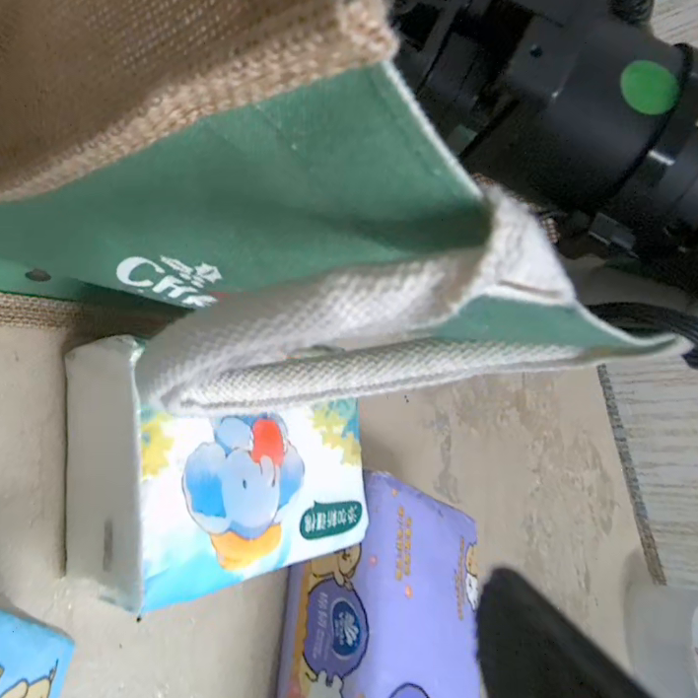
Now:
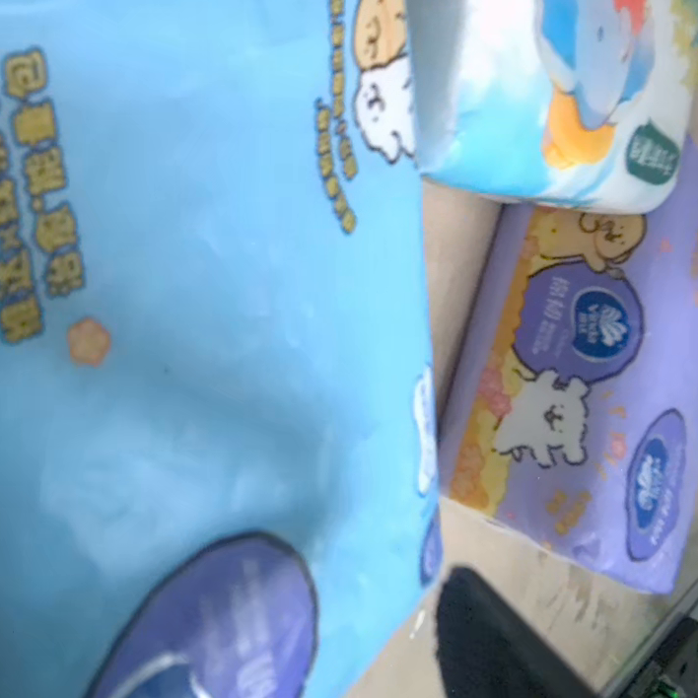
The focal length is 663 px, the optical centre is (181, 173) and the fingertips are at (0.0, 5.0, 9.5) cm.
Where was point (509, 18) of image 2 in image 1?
[168, 513]
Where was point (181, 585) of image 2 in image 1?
out of view
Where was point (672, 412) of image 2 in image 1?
[407, 686]
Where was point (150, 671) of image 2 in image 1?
out of view
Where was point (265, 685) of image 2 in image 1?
out of view
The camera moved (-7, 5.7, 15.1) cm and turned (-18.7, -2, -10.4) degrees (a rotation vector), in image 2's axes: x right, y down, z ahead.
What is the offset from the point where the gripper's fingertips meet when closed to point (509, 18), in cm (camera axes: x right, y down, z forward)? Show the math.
Match in image 1: (168, 513)
Lens distortion: small
With the camera's turn undone = (168, 513) rotated by (18.7, 2, 10.4) degrees = (155, 267)
Disparity in x = 155 - 509 = -354 px
Pixels from centre = 155 - 181 = -26 px
Depth = (focal length * move right - pixels from centre * move ahead) / disparity = (663 * (-7) - (-26) * 15.1) / (-354) = (-4641 - (-392.6)) / (-354) = -4248.4 / (-354) = 12.0 cm
Right of the camera ≈ 6.0 cm
Down from the camera ≈ -2.6 cm
Offset = (right, down, depth) - fingertips = (6.0, -2.6, 12.0) - (0.0, 5.0, 9.5) = (6.0, -7.6, 2.5) cm
If I closed now, would that point be between the fingertips? no
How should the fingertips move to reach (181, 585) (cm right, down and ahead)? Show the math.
Match in image 1: out of view, so can't triangulate
Depth by eye ≈ 8.4 cm
Right of the camera ≈ 0.0 cm
Down from the camera ≈ 4.9 cm
Offset = (right, down, depth) - fingertips = (0.0, 4.9, 8.4) - (0.0, 5.0, 9.5) = (0.0, -0.1, -1.1) cm
If I closed now, would that point be between the fingertips? yes
